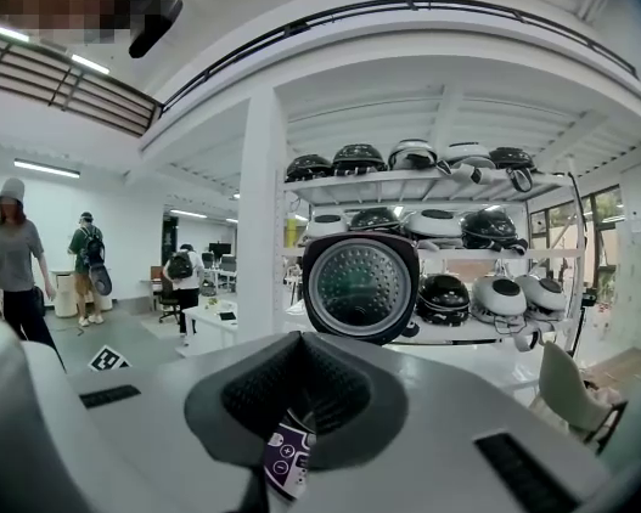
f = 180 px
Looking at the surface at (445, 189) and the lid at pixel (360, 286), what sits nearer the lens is the lid at pixel (360, 286).
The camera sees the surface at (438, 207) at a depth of 140 centimetres.
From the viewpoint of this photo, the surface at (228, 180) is 341 centimetres away.
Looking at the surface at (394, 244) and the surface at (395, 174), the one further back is the surface at (395, 174).
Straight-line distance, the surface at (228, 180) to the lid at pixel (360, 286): 398 centimetres.
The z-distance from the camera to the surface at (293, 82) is 100 centimetres.
